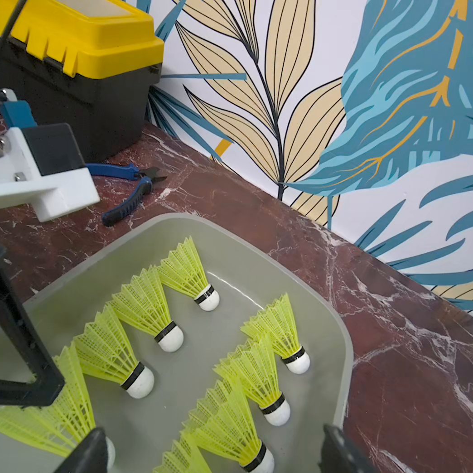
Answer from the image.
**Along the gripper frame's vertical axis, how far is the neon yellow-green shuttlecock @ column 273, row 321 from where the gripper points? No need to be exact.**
Down by 103 mm

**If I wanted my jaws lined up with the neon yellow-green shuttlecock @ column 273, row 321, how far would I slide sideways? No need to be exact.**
Right by 61 mm

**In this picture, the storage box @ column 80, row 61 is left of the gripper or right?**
Left

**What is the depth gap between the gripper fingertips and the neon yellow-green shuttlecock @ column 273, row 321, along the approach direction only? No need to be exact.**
203 mm

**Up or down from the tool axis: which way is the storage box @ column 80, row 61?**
Up

